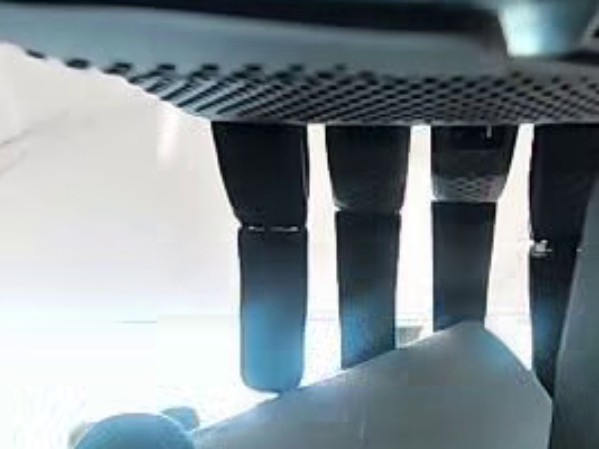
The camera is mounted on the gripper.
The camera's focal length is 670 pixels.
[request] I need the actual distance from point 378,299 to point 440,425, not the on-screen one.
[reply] 5cm
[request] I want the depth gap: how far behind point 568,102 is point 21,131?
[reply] 86cm
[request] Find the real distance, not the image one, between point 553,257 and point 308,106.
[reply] 7cm
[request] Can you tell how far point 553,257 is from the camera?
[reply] 14cm
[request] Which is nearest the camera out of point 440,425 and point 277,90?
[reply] Point 277,90
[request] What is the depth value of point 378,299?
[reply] 15cm
